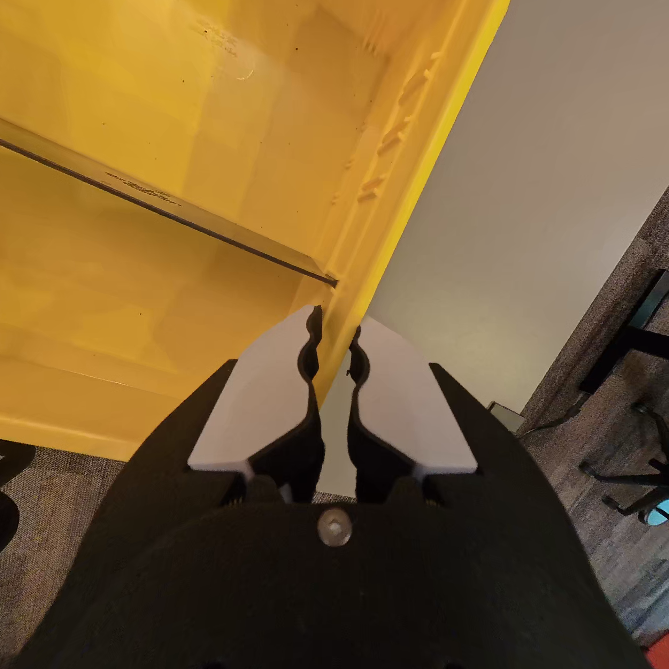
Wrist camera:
How far is point <426, 254> from where the picture was taken? 215 millimeters.
Say the depth of point <597, 252>. 241 millimeters.
How much farther from the viewer is point <281, 151> than point <398, 357>? 79 millimeters.
What's the distance from my viewpoint to point <230, 220>? 181 millimeters.
